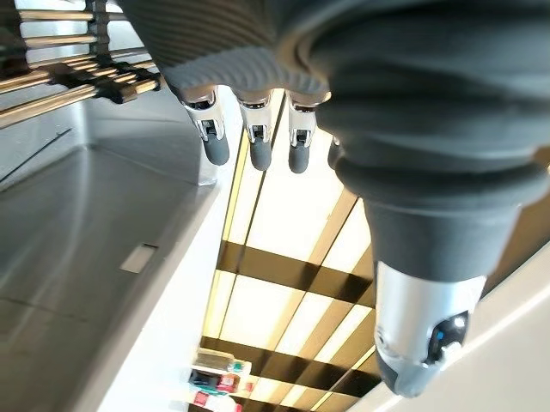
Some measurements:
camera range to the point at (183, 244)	39.0 centimetres
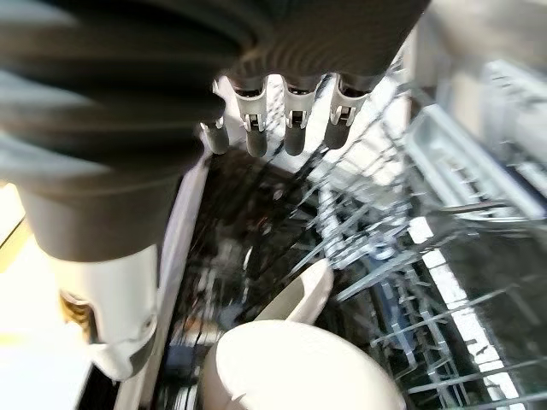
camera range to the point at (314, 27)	6.4 centimetres
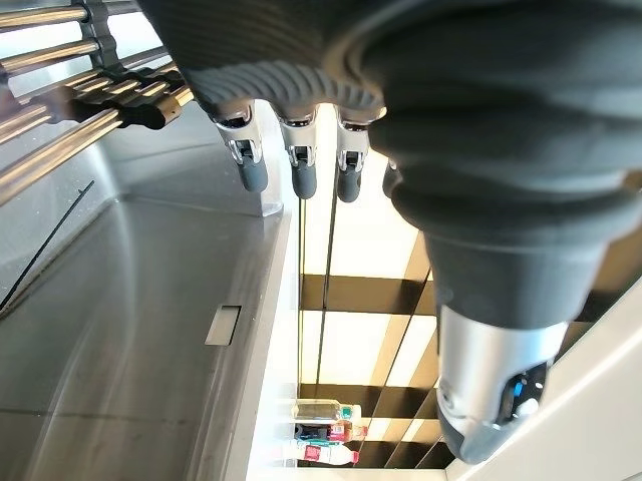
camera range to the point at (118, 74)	18.7 centimetres
